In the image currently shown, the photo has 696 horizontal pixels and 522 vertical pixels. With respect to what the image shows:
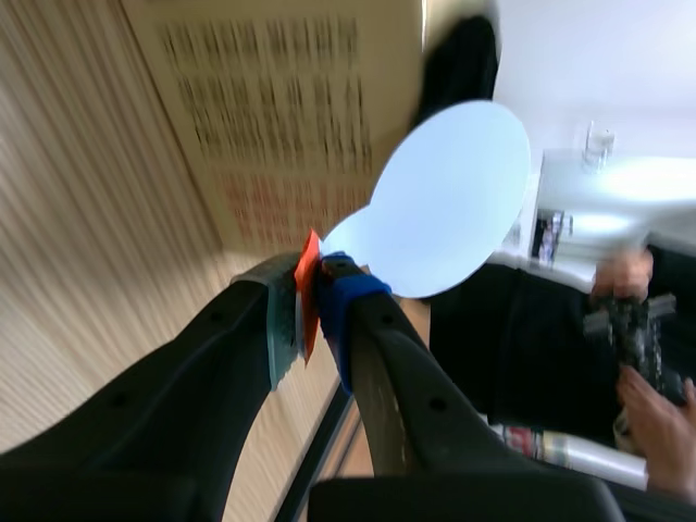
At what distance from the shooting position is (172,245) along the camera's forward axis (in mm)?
181

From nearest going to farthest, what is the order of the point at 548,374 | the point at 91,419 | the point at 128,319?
1. the point at 91,419
2. the point at 128,319
3. the point at 548,374

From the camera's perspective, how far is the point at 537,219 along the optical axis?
8.004ft

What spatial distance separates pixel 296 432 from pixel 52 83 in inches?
11.01

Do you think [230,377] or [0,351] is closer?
[230,377]

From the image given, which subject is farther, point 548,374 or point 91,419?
point 548,374

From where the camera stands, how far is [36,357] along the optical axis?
136mm

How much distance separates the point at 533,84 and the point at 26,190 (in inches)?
87.56

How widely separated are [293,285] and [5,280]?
0.286ft

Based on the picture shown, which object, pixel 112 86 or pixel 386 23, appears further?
pixel 112 86

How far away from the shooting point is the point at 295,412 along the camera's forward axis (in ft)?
1.05

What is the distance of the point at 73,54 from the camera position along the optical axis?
0.427ft

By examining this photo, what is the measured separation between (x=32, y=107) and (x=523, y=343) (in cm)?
87.7

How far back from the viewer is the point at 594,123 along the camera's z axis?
2.16 meters

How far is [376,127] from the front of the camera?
13.0 centimetres

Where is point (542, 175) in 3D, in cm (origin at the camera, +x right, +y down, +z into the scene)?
(108.1, -47.8, 244.4)

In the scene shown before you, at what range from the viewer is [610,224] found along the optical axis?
254.1 centimetres

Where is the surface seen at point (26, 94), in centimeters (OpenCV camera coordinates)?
(-9.4, -4.7, 12.0)

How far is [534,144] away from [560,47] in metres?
0.74

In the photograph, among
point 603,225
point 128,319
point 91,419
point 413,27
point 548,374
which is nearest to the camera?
point 91,419

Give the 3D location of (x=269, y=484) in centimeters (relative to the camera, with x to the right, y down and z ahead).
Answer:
(-6.1, 16.2, 30.1)

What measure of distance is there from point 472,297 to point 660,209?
6.899 ft

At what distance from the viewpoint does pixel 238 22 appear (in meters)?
0.12
